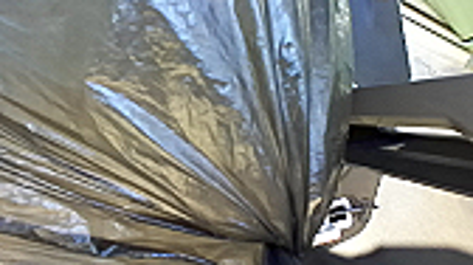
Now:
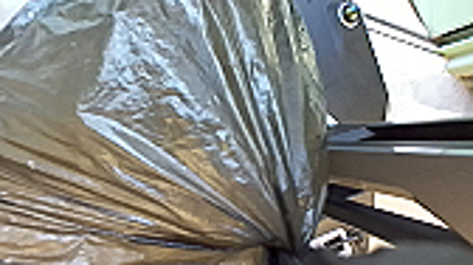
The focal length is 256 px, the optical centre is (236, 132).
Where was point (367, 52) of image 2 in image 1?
[396, 29]
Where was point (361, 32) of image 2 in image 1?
[394, 8]
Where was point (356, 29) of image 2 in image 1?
[388, 4]
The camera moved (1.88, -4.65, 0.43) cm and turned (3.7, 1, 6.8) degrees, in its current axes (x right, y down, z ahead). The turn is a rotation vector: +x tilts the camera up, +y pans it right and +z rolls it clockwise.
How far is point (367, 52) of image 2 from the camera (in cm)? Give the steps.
Match in image 1: (396, 29)
Lens distortion: small
Without the rotation = (396, 29) rotated by (-3.7, -1, -6.8) degrees = (374, 32)
Shift in y = 32 − 52 = -20 px
Pixels from centre = 32 − 132 = -100 px
Depth = (focal length × move down − pixels from centre × move ahead) ÷ shift = (256 × (-4.65) − (-100) × 0.43) ÷ (-20) = (-1190.4 − (-43)) ÷ (-20) = -1147.4 ÷ (-20) = 57.4 cm
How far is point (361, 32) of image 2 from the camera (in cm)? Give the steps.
Match in image 1: (394, 8)
Lens distortion: small
Without the rotation = (394, 8) rotated by (-3.7, -1, -6.8) degrees = (369, 12)
Shift in y = 12 − 32 = -20 px
Pixels from centre = 12 − 132 = -120 px
Depth = (focal length × move down − pixels from centre × move ahead) ÷ shift = (256 × (-4.65) − (-120) × 0.43) ÷ (-20) = (-1190.4 − (-51.6)) ÷ (-20) = -1138.8 ÷ (-20) = 56.9 cm
